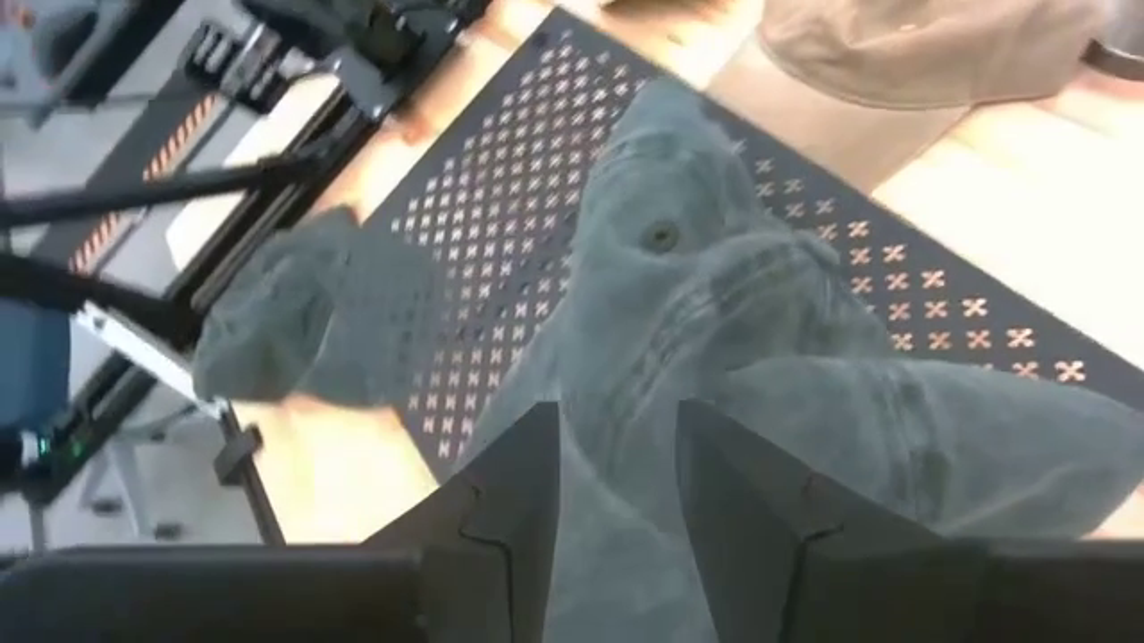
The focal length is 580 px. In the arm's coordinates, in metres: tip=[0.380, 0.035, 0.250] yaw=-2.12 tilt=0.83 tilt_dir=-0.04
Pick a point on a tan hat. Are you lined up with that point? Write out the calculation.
Tan hat: at (855, 74)
Where the gripper would land, going straight down: (751, 475)
Error right in the image ≈ 0.064 m
Error up in the image ≈ 0.225 m
Image right, in the arm's axes = (cos(yaw), sin(yaw)) = (cos(-2.12), sin(-2.12)) = (-0.522, -0.853)
Image up, in the arm's axes = (-sin(yaw), cos(yaw)) = (0.853, -0.522)
Move = error right × image right + error up × image up = 0.064 × (-0.522, -0.853) + 0.225 × (0.853, -0.522) = (0.159, -0.172) m
Target = tip + move = (0.380, 0.035) + (0.159, -0.172) = (0.539, -0.137) m
Distance to move = √(0.159² + (-0.172)²) = 0.234 m
Lined up (within 0.02 m)? 0.234 ≥ 0.02, so no
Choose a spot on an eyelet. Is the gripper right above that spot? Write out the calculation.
Eyelet: at (662, 234)
Where the gripper would land, going straight down: (751, 475)
Error right in the image ≈ -0.011 m
Error up in the image ≈ 0.075 m
Image right, in the arm's axes = (cos(yaw), sin(yaw)) = (cos(-2.12), sin(-2.12)) = (-0.522, -0.853)
Image up, in the arm's axes = (-sin(yaw), cos(yaw)) = (0.853, -0.522)
Move = error right × image right + error up × image up = -0.011 × (-0.522, -0.853) + 0.075 × (0.853, -0.522) = (0.070, -0.030) m
Target = tip + move = (0.380, 0.035) + (0.070, -0.030) = (0.450, 0.005) m
Distance to move = √(0.070² + (-0.030)²) = 0.076 m
Lined up (within 0.02 m)? 0.076 ≥ 0.02, so no
